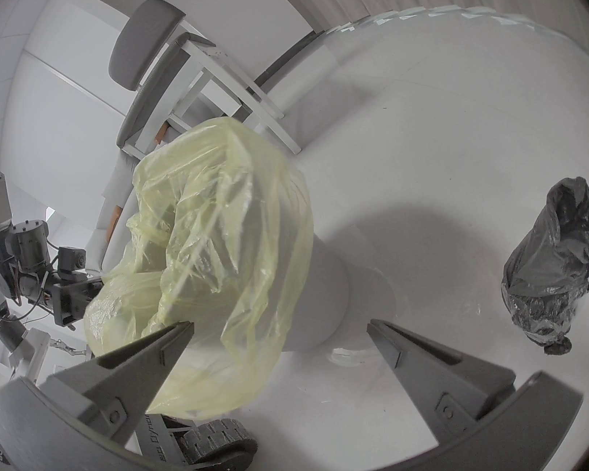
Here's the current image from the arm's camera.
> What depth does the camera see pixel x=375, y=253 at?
27.6 cm.
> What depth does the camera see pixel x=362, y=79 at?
50.4 cm.
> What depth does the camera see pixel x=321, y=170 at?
43.9 cm.
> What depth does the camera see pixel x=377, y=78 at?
45.8 cm.
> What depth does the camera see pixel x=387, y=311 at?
23.1 cm.
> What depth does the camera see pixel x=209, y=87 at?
100.1 cm.
